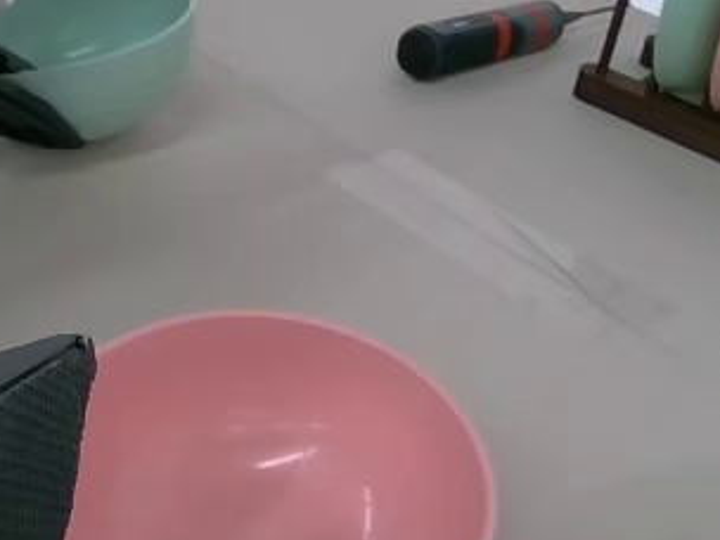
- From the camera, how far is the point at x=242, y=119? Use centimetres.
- 53.5 cm
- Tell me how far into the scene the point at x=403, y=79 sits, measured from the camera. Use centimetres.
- 61.7 cm
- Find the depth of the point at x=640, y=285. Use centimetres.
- 46.4 cm
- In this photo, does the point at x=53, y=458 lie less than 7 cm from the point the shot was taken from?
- no
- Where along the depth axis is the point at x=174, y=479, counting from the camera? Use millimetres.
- 307 mm
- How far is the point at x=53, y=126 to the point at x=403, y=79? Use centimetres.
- 25.0 cm
